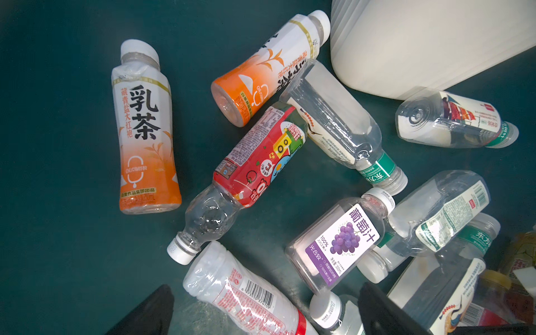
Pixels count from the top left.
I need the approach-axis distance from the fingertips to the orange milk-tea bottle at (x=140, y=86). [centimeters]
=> 16.4 cm
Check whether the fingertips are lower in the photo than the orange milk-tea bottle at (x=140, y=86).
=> yes
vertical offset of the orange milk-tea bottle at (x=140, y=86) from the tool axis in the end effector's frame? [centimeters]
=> up: 8.3 cm
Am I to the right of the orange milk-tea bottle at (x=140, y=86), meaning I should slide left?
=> yes
